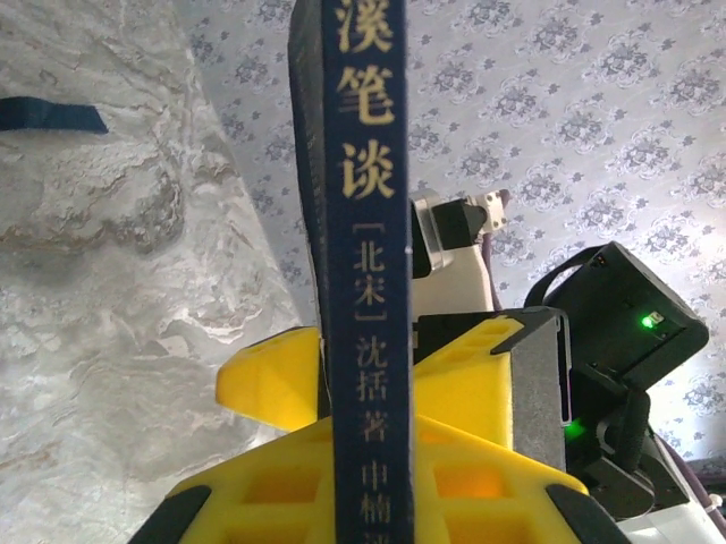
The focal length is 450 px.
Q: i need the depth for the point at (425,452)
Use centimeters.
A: Approximately 7.3 centimeters
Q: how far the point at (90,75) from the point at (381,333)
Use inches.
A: Approximately 17.7 inches
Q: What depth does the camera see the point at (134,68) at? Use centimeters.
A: Approximately 44.0 centimeters
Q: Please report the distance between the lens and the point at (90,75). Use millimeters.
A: Approximately 384 millimeters
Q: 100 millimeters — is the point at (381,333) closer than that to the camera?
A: Yes
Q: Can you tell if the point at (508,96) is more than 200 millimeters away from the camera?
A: Yes
